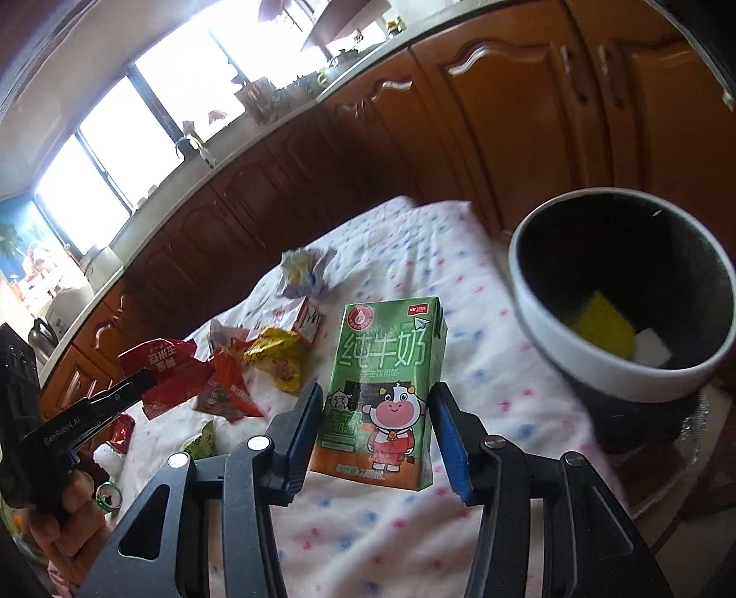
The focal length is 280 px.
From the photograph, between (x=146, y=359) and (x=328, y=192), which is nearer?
(x=146, y=359)

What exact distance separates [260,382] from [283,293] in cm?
10.3

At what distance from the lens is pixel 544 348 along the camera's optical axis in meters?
0.15

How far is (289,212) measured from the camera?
55.74 inches

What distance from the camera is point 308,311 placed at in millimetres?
289

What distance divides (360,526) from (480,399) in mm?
110

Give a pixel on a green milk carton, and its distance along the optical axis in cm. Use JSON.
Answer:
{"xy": [387, 391], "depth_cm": 11.1}

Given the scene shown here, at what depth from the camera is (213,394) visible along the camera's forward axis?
20.2 cm

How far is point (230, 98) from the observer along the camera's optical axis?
51.59 inches

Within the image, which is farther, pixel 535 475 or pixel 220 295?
pixel 220 295

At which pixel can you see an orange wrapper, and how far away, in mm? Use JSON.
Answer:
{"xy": [226, 391], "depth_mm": 205}

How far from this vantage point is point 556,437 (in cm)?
11.9

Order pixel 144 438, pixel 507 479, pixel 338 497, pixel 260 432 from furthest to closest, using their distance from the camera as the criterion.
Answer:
pixel 144 438 → pixel 260 432 → pixel 338 497 → pixel 507 479

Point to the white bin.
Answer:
(621, 368)

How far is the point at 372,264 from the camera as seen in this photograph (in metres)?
0.32

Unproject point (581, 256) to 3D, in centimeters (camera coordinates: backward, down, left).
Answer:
(-22.4, -6.0, -20.9)

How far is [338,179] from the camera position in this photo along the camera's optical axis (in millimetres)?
1427

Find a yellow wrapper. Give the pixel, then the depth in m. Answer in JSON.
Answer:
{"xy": [281, 354], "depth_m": 0.244}

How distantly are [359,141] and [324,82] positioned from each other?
2.136 ft

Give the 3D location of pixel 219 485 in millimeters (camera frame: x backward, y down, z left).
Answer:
(-62, 49, 45)

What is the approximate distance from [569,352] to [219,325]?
1.105 feet
